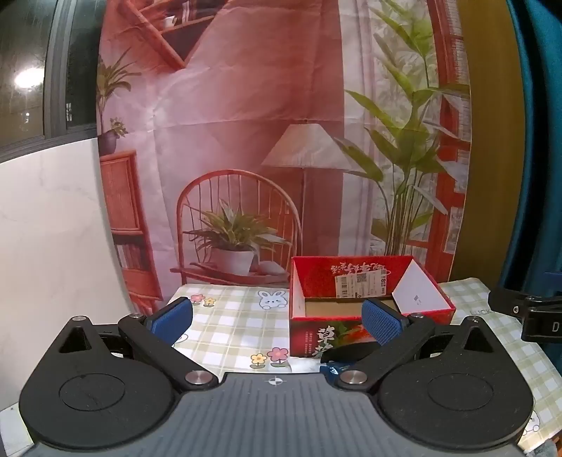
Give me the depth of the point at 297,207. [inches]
about 29.6 inches

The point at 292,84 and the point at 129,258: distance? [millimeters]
about 860 millimeters

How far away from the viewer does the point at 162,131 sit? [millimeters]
about 721 millimeters

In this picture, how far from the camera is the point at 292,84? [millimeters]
about 619 millimeters

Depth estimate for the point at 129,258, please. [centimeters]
about 91.8 centimeters

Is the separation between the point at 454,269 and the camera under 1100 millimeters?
yes

